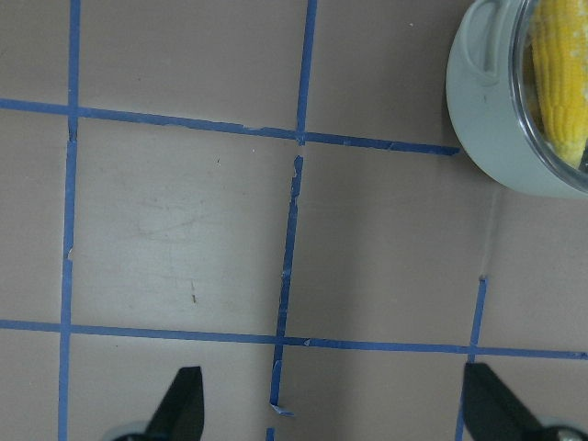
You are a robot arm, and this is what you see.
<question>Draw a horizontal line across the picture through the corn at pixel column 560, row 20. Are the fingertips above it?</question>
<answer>no</answer>
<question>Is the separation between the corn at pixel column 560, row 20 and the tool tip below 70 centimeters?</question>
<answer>yes</answer>
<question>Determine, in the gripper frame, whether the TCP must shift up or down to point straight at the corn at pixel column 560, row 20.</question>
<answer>up</answer>
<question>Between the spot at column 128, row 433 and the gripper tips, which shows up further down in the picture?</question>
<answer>the spot at column 128, row 433</answer>
